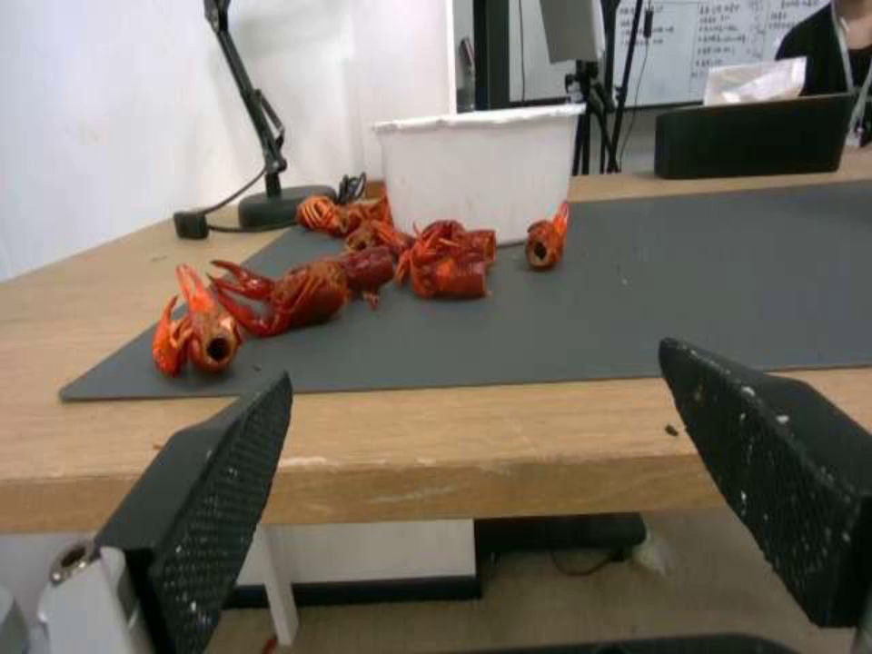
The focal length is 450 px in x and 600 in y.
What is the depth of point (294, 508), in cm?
18.7
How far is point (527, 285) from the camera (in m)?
0.330
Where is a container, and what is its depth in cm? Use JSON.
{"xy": [482, 169], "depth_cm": 38.8}
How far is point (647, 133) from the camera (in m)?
2.640
